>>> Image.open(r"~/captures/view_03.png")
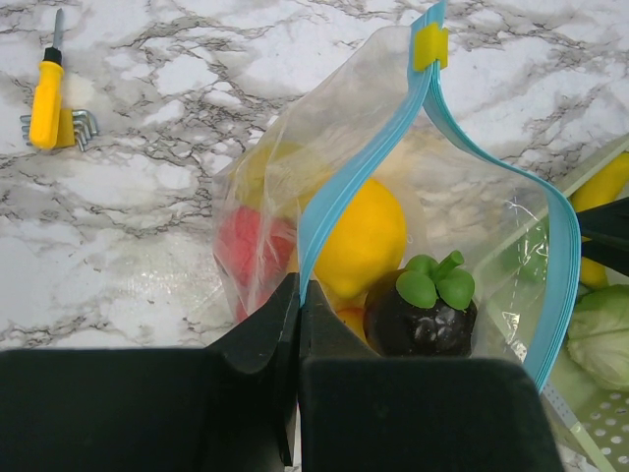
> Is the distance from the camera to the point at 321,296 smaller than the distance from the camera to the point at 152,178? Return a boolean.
true
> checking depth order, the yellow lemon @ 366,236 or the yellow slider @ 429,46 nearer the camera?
the yellow slider
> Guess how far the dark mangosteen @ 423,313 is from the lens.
approximately 20.1 cm
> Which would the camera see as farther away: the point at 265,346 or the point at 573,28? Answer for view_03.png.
the point at 573,28
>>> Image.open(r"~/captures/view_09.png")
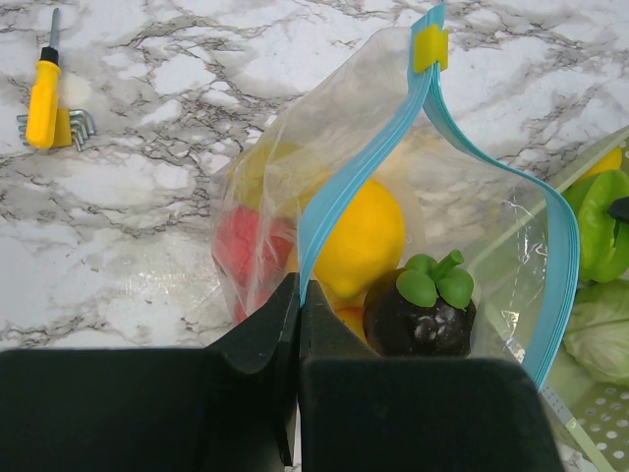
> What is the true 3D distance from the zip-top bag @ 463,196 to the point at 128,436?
approximately 41.4 cm
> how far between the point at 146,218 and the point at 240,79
approximately 16.4 cm
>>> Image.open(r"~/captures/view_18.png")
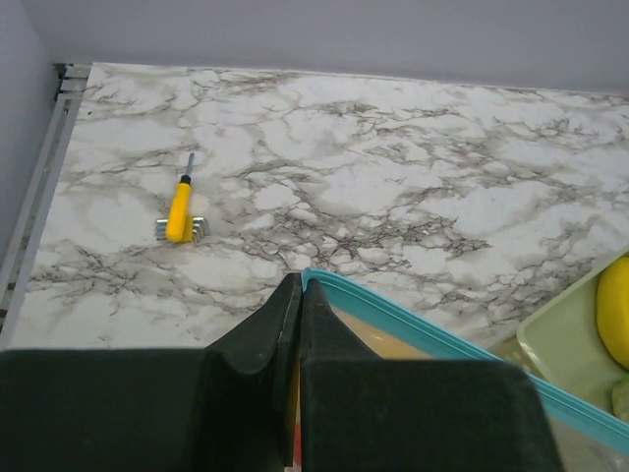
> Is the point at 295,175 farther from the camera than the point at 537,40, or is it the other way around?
the point at 537,40
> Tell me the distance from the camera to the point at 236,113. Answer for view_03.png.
approximately 37.6 cm
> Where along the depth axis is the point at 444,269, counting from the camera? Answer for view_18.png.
approximately 48.2 cm
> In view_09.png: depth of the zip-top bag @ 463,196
approximately 40.2 cm
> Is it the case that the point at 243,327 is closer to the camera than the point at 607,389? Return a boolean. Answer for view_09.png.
true
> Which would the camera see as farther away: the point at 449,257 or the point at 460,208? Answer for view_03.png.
the point at 460,208
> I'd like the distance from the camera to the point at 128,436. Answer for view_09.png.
approximately 2.9 cm
